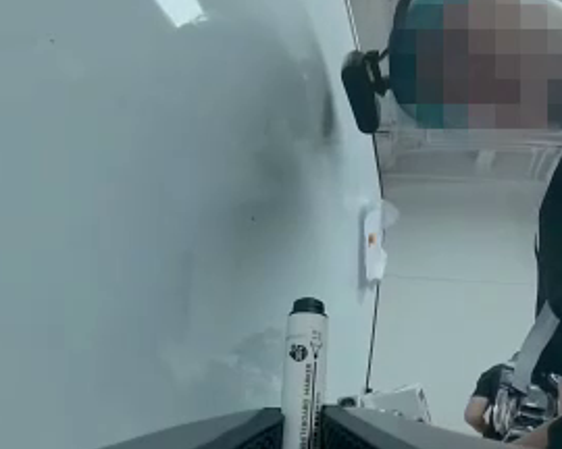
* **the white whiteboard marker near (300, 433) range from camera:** 97 mm.
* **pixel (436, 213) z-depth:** 2519 mm.
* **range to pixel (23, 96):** 80 mm.
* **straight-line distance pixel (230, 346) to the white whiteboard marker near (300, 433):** 94 mm.
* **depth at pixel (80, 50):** 96 mm.
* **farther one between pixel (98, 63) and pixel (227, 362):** Pixel (227, 362).
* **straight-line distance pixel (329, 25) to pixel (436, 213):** 2474 mm.
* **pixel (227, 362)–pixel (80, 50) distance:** 174 mm.
